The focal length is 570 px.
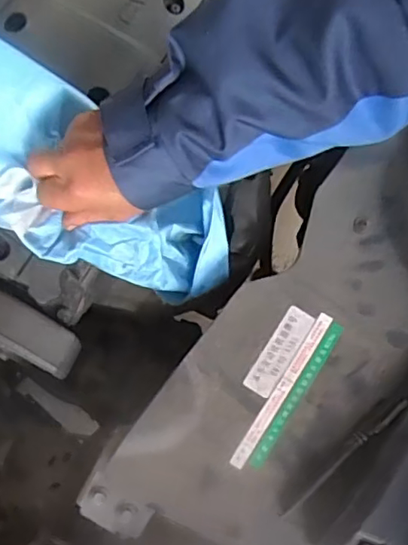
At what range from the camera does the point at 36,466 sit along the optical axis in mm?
660

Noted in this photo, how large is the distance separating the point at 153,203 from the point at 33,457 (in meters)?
0.381

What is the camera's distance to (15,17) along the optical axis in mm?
528

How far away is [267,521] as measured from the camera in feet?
1.478

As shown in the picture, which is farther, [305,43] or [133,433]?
[133,433]

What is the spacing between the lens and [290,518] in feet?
1.479

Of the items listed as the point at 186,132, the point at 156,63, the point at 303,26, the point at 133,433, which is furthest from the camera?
the point at 156,63

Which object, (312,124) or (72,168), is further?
(72,168)

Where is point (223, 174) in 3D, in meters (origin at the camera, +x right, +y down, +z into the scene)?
(0.015, -0.073, 0.439)

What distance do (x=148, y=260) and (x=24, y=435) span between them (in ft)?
0.987

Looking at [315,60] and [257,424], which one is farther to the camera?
[257,424]

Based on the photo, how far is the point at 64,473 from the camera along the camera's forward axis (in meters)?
0.673

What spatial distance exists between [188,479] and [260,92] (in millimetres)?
300

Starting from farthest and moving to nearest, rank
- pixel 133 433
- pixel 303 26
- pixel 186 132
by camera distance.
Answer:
pixel 133 433 → pixel 186 132 → pixel 303 26

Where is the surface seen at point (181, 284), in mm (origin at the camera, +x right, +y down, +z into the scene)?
(-21, 12, 526)

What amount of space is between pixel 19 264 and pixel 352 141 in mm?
282

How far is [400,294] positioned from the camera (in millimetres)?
502

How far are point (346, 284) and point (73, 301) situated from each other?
0.807ft

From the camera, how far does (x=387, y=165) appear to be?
0.525 metres

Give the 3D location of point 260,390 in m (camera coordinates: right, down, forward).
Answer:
(0.047, 0.099, 0.476)

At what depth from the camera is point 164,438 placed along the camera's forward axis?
46.3 cm

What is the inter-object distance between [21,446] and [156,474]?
267mm

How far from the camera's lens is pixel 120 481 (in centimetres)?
45.6
